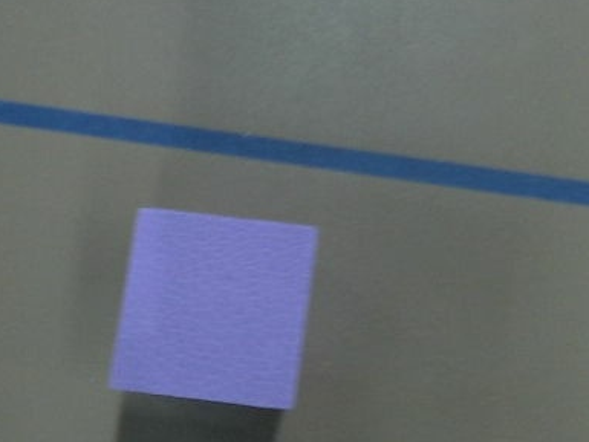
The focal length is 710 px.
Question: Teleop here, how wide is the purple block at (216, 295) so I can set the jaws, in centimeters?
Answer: 6.1 cm

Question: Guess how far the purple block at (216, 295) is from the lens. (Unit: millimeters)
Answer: 234 mm

